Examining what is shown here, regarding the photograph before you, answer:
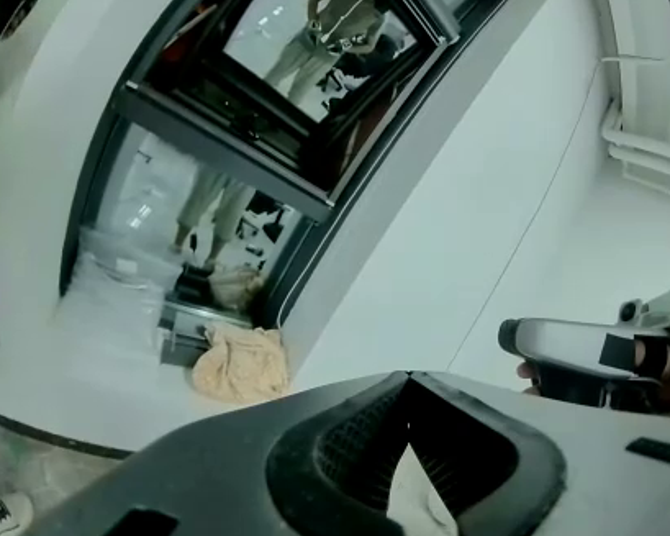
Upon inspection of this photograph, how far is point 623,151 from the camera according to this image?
83.3 cm

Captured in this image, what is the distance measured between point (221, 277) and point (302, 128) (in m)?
0.877

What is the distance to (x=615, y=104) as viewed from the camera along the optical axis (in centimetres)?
78.8

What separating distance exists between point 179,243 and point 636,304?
52.41 inches

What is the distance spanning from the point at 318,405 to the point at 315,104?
150.4 centimetres

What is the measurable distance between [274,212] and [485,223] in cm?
91.0

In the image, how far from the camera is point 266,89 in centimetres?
113.7

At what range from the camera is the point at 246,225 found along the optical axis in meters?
1.137

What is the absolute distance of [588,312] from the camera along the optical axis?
1.077 metres

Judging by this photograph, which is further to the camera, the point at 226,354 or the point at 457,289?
the point at 457,289

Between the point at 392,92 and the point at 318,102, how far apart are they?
571 mm

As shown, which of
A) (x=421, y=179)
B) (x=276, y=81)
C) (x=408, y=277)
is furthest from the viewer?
(x=276, y=81)

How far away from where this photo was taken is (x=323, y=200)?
85.9 centimetres

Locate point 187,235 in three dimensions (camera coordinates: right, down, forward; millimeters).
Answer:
(-640, -132, 1057)

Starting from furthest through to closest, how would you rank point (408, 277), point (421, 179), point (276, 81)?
point (276, 81), point (408, 277), point (421, 179)

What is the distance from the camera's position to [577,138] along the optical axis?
82.2 cm

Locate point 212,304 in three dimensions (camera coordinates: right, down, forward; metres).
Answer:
(-0.539, 0.157, 1.094)

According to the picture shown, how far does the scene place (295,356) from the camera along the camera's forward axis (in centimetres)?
85.0

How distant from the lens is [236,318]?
110.0 centimetres

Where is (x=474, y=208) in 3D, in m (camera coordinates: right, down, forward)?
(0.475, -0.207, 0.755)

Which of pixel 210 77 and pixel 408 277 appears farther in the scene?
pixel 210 77

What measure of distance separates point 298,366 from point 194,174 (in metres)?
0.821

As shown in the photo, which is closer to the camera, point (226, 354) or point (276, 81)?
point (226, 354)
